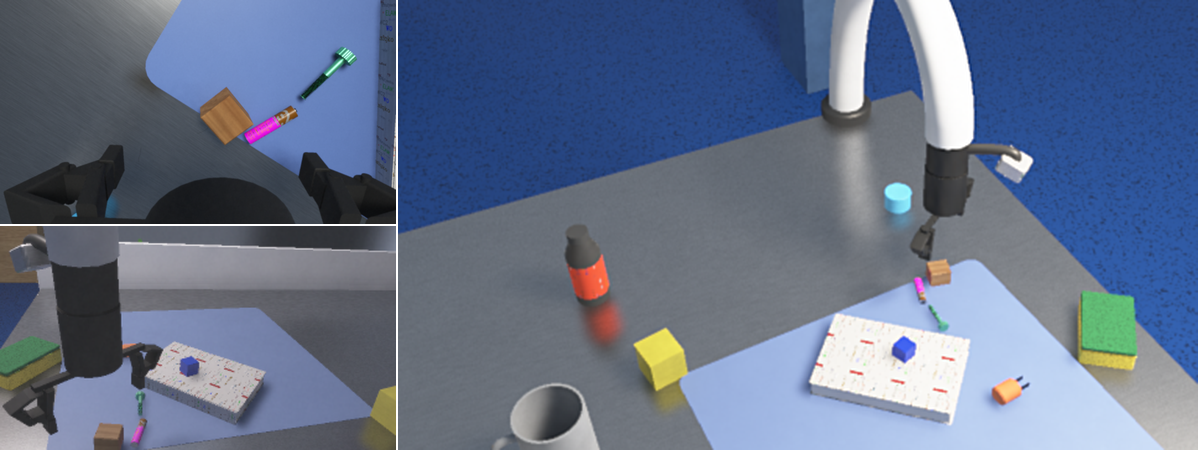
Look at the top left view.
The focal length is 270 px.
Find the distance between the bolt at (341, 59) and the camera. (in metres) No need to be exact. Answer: The depth is 0.20 m.
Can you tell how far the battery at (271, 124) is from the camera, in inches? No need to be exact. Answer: Approximately 8 in.
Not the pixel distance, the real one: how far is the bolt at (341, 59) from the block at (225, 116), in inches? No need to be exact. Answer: 4 in
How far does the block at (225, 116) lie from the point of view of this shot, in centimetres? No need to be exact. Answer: 19 cm from the camera.
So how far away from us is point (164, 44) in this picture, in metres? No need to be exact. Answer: It's roughly 0.20 m from the lens.
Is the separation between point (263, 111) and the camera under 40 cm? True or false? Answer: true
